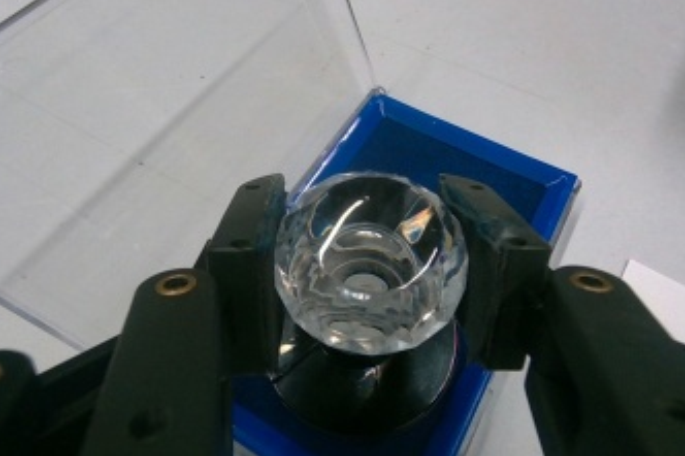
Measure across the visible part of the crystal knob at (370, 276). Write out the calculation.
Actual size ≈ 3.9 cm
Edges: (370, 174), (370, 353)
Size in pixels = 353 − 174 = 179 px
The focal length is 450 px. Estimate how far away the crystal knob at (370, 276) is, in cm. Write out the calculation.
Depth = focal length × actual size / size in pixels = 450 × 3.9 / 179 = 9.8 cm
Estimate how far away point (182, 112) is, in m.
0.198
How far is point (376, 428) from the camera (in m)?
0.108
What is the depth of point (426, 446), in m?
0.119
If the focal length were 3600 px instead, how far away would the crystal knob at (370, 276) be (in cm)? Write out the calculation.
Depth = focal length × actual size / size in pixels = 3600 × 3.9 / 179 = 78.4 cm
